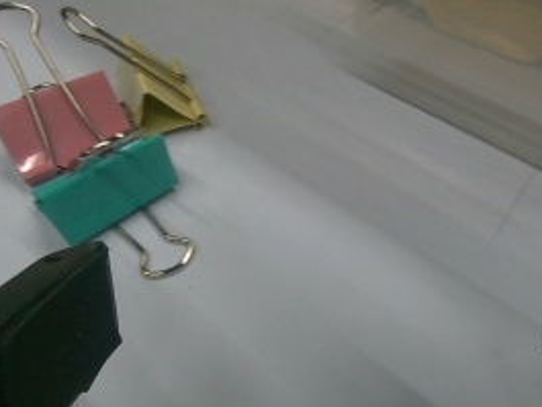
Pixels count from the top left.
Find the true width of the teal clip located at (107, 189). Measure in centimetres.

2.1 centimetres.

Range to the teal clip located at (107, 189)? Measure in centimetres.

13.8 centimetres.

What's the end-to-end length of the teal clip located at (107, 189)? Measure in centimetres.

4.1 centimetres.

